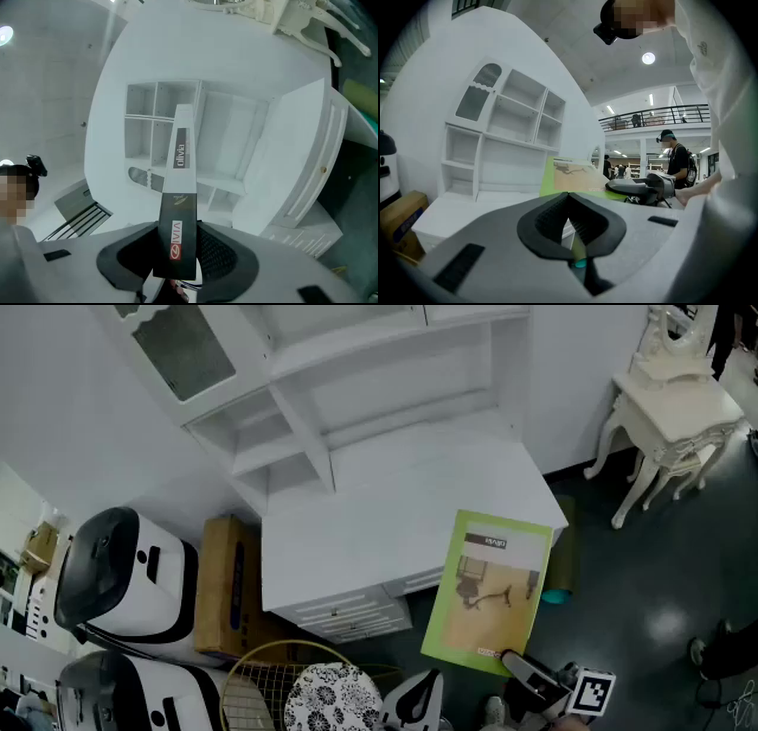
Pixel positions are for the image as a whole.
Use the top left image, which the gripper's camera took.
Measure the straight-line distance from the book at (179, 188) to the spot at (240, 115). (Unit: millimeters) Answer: 918
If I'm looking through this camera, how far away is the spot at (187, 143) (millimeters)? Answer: 139
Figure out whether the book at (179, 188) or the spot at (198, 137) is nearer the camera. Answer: book at (179, 188)
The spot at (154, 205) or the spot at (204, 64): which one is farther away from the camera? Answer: spot at (154, 205)
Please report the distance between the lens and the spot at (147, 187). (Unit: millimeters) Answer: 967
